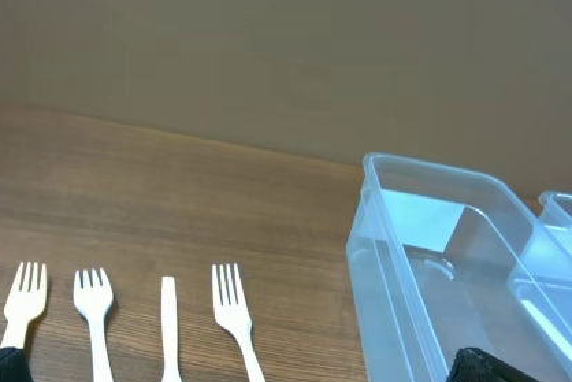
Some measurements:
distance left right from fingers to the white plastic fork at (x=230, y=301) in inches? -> Approximately 0.4 inches left.
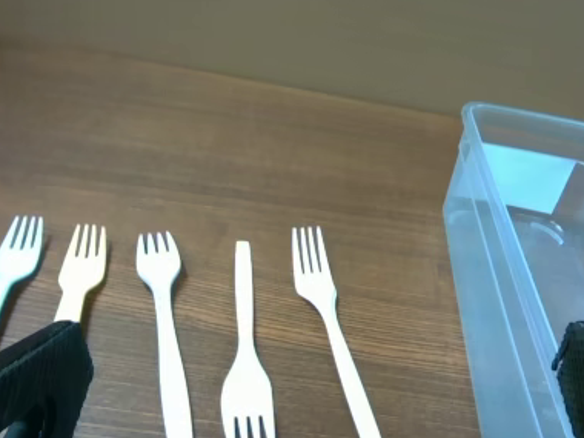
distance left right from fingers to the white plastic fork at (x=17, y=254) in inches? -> Approximately 7.9 inches left.
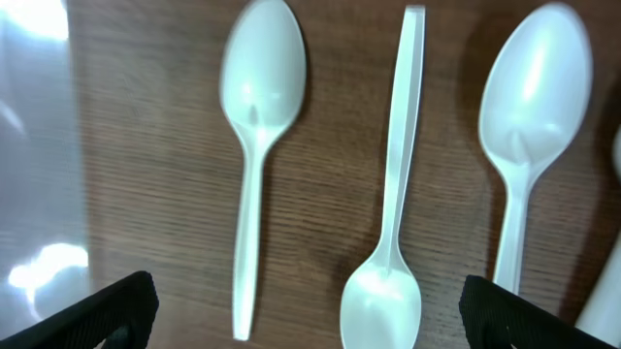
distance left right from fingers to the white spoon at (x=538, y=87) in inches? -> Approximately 3.4 inches right.
